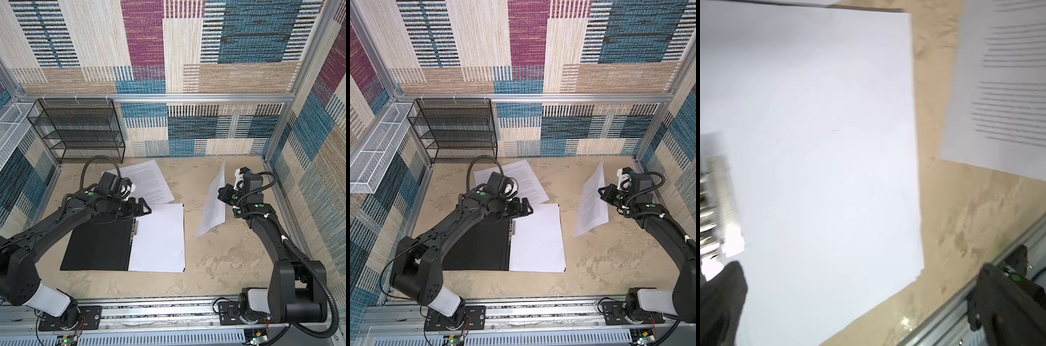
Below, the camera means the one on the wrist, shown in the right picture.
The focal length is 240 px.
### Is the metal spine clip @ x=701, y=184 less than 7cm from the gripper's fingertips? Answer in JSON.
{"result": false}

